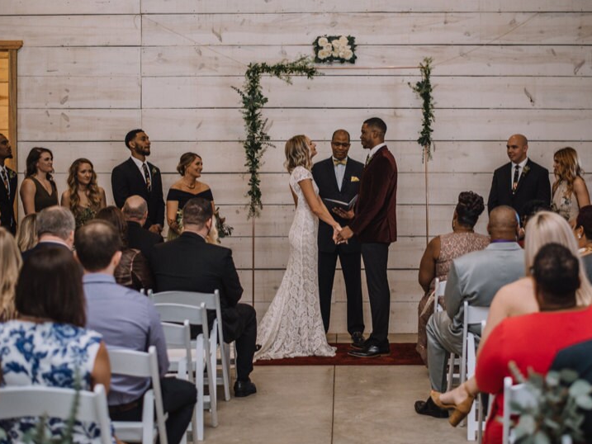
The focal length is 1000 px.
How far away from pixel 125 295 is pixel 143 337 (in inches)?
6.9

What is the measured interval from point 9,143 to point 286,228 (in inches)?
99.7

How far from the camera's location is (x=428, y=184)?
874 cm

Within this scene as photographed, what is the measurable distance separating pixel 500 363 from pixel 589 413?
2.08 ft

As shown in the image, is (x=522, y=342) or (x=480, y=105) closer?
(x=522, y=342)

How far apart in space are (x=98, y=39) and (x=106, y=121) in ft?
2.38

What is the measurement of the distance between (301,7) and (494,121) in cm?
195

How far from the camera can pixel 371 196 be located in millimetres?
7436

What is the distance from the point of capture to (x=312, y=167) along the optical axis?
8.16 meters

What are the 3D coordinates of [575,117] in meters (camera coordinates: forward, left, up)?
(8.66, -2.45, 0.92)

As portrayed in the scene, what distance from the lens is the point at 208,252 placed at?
18.9 feet

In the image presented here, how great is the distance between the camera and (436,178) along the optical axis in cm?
875

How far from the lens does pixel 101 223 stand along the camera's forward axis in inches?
160

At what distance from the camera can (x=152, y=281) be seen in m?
5.84

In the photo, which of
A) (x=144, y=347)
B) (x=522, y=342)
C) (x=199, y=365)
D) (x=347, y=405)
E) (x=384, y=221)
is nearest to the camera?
(x=522, y=342)

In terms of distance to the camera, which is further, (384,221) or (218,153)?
(218,153)

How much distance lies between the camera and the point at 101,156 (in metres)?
8.92

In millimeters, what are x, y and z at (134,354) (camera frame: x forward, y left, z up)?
(3544, 568, -468)

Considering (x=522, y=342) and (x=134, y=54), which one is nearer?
(x=522, y=342)

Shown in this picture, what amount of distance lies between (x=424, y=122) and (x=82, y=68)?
3.05 meters

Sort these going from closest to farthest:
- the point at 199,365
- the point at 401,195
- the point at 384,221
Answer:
the point at 199,365, the point at 384,221, the point at 401,195

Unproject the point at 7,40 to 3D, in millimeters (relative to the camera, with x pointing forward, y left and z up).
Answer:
(8902, 2537, 1599)

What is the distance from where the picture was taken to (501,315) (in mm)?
3703
